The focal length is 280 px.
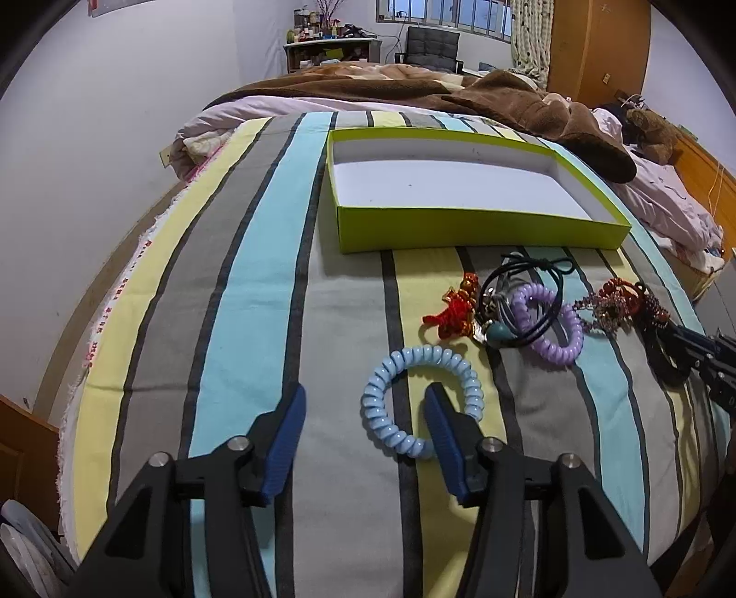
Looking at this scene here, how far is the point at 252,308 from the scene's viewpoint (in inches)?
5.91

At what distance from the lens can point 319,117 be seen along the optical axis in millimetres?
344

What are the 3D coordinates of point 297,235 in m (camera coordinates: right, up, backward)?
(-0.045, 0.056, -0.185)

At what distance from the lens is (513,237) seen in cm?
17.5

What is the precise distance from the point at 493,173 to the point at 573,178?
0.367ft

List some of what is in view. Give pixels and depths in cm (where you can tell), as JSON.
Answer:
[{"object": "brown blanket", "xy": [506, 101], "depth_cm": 52.7}, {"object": "lime-green shallow box", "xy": [479, 226], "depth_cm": 16.3}, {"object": "red charm", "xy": [453, 313], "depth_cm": 13.1}, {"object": "light blue coil band", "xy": [421, 400]}, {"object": "purple coil band", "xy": [550, 324]}]

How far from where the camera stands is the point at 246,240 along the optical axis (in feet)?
0.599

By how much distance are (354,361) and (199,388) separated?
8.1cm

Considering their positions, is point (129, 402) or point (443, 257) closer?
point (129, 402)

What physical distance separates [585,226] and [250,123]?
46.7cm

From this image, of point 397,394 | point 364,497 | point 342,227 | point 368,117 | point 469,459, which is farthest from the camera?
point 368,117

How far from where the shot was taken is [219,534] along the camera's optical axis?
0.042 m

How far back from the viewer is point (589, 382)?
0.121 m

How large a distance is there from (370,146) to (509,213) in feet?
0.540

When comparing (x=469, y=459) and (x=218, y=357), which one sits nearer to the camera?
(x=469, y=459)

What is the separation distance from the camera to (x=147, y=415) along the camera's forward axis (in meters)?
0.111

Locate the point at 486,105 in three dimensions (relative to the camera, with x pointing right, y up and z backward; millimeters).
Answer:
(305, 527, -507)

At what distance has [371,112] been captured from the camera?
360 mm
